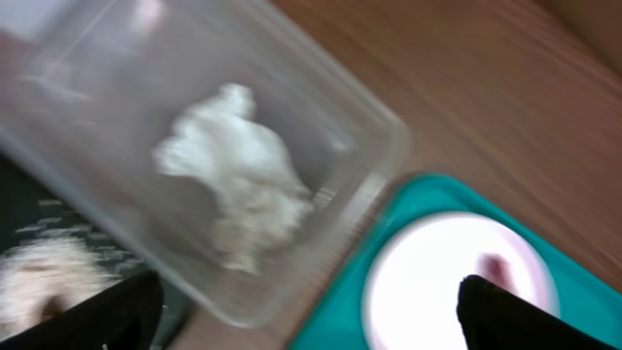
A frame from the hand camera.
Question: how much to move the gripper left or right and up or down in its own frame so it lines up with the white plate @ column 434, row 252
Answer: 12.5 cm right; 13.8 cm down

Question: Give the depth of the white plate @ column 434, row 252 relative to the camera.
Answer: 32.0 cm

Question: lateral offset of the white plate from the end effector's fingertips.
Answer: 12.5 cm right

